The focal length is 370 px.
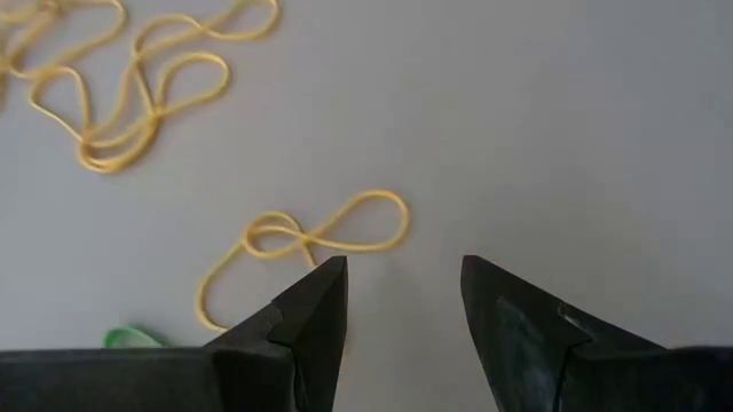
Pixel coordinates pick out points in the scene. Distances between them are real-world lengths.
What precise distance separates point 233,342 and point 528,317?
0.05m

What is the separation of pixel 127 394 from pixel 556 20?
0.22 m

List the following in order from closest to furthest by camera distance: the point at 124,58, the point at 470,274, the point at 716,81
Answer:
the point at 470,274
the point at 716,81
the point at 124,58

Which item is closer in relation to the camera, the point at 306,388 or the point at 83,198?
the point at 306,388

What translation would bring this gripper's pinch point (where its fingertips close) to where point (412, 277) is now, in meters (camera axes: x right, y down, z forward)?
(0.007, 0.008, 0.041)

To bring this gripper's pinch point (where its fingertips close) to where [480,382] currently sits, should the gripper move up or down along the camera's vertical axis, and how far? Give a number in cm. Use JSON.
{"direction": "down", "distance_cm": 4.4}

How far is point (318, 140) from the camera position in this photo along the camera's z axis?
17.5 cm

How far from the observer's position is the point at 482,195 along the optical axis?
0.16 meters

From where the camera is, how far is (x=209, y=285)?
15.7 centimetres

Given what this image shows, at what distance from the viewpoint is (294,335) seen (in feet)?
0.20

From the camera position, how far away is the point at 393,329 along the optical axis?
144 mm

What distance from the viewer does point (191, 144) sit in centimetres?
18.1

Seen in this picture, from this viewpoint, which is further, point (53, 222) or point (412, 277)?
point (53, 222)

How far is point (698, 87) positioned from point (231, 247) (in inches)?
8.64

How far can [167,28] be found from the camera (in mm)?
208

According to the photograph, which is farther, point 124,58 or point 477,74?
point 124,58

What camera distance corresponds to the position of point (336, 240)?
0.519 ft

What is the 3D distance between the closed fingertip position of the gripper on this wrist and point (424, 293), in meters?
0.04

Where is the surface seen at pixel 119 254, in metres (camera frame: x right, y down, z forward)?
(-0.113, 0.020, 0.166)

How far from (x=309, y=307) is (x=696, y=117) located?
0.614ft

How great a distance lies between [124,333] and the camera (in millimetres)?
154

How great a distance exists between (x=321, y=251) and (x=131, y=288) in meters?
0.09

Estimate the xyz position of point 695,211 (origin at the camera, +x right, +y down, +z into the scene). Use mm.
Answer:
(131, 0, 148)

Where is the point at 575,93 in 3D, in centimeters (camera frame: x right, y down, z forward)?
(9.5, -5.4, 17.0)

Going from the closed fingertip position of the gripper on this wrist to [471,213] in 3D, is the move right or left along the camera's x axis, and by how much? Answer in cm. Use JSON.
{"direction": "right", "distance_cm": 3.3}

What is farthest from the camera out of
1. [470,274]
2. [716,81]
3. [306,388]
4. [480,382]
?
[716,81]

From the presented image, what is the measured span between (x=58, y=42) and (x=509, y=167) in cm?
25.8
